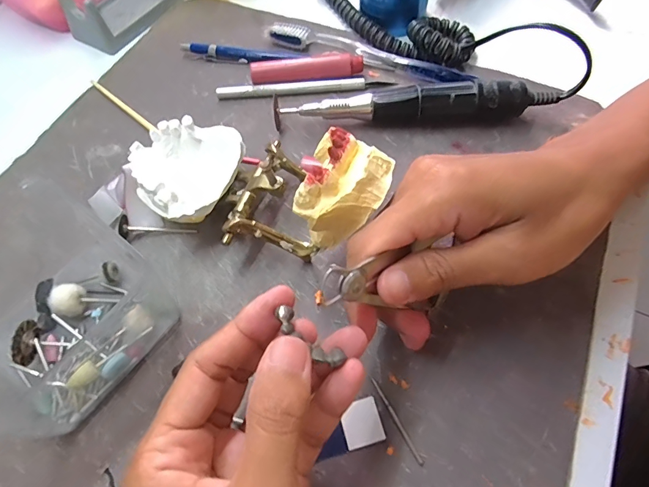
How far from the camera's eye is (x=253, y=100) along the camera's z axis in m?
0.32

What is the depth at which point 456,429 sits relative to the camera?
20.2 centimetres

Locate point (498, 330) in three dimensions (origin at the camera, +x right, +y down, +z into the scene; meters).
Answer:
(0.096, 0.048, 0.224)

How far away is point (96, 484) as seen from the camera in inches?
7.74

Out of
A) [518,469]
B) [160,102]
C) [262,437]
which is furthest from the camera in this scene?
[160,102]

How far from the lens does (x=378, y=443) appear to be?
20.0cm

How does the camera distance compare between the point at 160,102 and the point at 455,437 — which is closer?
the point at 455,437

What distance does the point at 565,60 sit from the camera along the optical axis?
0.906ft

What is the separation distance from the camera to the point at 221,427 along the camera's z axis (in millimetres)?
168

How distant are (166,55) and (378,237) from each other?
0.928 feet

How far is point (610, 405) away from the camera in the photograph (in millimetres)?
207

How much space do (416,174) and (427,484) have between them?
147mm

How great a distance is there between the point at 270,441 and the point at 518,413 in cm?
14.2

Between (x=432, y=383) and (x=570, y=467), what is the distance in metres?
0.07

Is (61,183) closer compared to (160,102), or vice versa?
(61,183)

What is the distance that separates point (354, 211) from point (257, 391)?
9.3cm

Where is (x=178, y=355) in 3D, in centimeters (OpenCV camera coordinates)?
(-8.1, 6.2, 22.5)

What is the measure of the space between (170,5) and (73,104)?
14.0 centimetres

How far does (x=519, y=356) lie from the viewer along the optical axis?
217mm

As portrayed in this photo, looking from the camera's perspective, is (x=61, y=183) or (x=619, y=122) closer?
(x=619, y=122)

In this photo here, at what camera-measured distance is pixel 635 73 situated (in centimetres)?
36.8

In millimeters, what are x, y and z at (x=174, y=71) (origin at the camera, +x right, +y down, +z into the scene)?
(-125, -143, 335)

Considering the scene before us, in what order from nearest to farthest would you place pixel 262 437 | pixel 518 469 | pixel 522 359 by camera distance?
pixel 262 437
pixel 518 469
pixel 522 359
